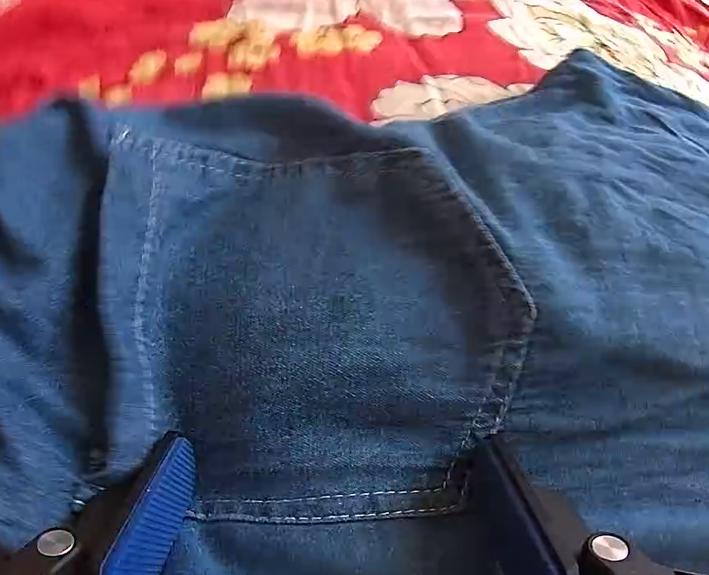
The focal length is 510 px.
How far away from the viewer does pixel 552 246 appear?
0.13 meters

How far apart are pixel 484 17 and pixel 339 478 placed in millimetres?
270

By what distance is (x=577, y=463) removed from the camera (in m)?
0.11

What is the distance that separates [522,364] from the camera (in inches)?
4.58

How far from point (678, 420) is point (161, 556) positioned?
13.2cm

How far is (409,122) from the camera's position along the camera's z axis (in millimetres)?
154

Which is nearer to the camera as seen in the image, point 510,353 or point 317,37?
point 510,353

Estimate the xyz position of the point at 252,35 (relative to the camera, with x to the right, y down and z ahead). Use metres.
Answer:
(-0.050, -0.130, 0.237)

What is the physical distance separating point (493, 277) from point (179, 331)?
0.248 feet

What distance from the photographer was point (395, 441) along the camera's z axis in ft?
0.35

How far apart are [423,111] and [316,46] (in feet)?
0.24

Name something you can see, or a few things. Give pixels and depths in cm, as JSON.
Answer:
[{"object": "red floral bedspread", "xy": [164, 9], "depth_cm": 25.4}]

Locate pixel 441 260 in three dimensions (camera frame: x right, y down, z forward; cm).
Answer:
(2.1, -0.7, 12.5)

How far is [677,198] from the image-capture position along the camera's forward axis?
161 mm

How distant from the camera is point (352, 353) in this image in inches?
4.32

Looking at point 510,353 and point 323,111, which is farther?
point 323,111

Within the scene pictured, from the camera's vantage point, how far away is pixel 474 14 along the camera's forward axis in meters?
0.27
